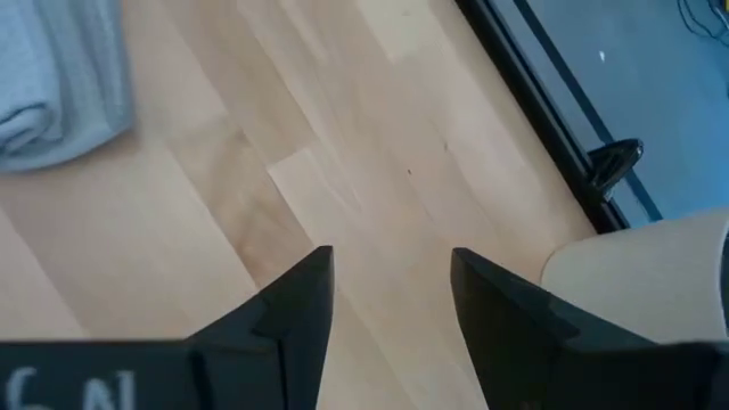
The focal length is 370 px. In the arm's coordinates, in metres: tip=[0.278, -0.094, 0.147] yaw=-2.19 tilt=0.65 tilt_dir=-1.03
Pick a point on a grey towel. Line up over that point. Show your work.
Grey towel: pixel (66, 109)
Going straight down, the gripper lands at: (312, 283)
Offset right in the image ≈ -0.158 m
Offset up in the image ≈ 0.101 m
Image right, in the arm's axes = (cos(yaw), sin(yaw)) = (cos(-2.19), sin(-2.19)) = (-0.580, -0.814)
Image up, in the arm's axes = (-sin(yaw), cos(yaw)) = (0.814, -0.580)
Move = offset right × image right + offset up × image up = -0.158 × (-0.580, -0.814) + 0.101 × (0.814, -0.580) = (0.174, 0.070) m
Target = tip + move = (0.278, -0.094) + (0.174, 0.070) = (0.452, -0.024) m
Distance to move = √(0.174² + 0.070²) = 0.188 m
Lined up before the move (within 0.02 m)? 0.188 ≥ 0.02, so no
